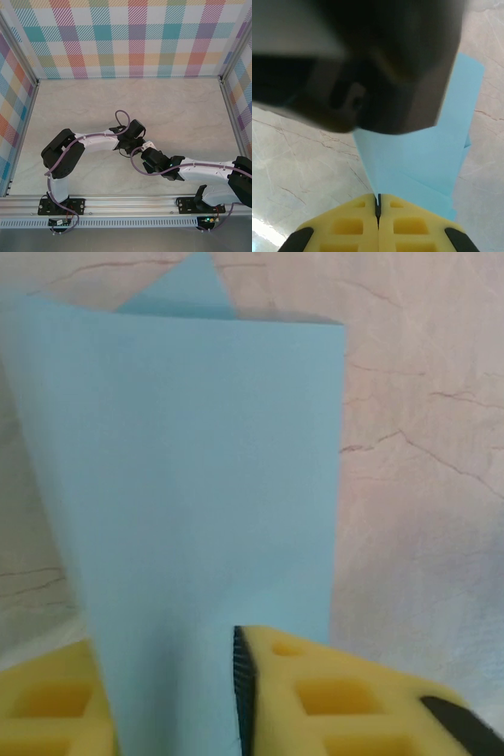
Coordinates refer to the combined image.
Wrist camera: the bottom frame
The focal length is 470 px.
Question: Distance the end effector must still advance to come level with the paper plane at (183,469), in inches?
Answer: 0.9 inches.

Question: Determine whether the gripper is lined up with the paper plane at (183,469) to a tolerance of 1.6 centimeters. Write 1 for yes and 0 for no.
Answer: 0

